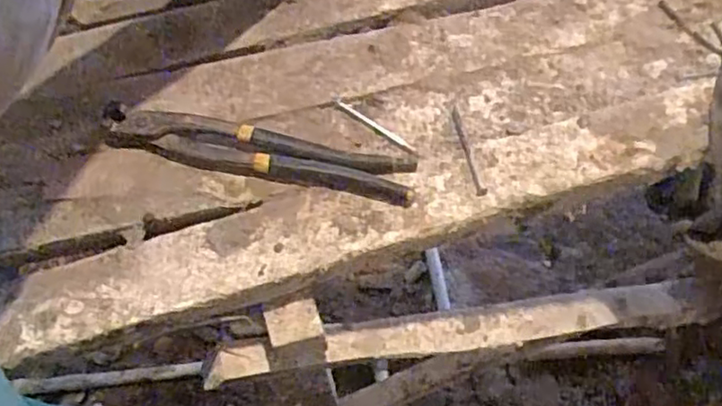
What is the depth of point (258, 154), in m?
0.443
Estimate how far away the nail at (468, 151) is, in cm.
47.2
